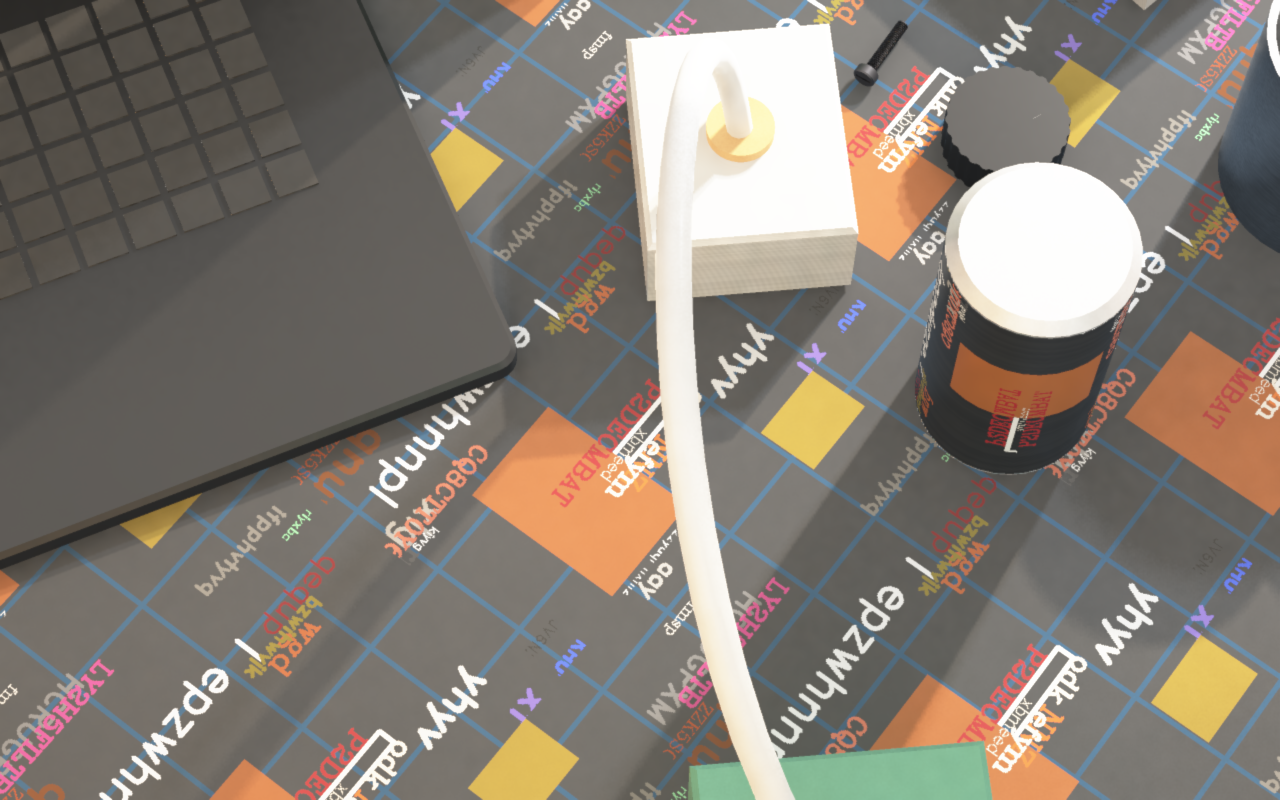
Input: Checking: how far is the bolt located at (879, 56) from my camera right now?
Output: 110.4 centimetres.
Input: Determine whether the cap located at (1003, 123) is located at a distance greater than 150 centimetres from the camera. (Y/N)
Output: N.
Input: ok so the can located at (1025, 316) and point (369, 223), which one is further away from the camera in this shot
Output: Point (369, 223).
